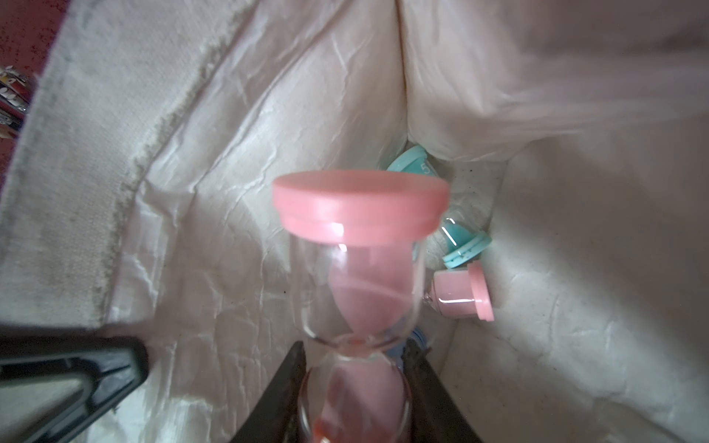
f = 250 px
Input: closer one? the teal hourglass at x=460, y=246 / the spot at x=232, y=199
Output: the spot at x=232, y=199
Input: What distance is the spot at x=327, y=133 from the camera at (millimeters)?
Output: approx. 117 mm
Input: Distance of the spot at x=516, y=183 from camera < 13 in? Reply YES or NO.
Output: YES
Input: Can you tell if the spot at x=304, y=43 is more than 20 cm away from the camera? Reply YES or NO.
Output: NO
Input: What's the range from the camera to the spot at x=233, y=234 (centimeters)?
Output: approx. 12.1 cm
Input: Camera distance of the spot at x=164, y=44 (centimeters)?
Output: approx. 6.1 cm
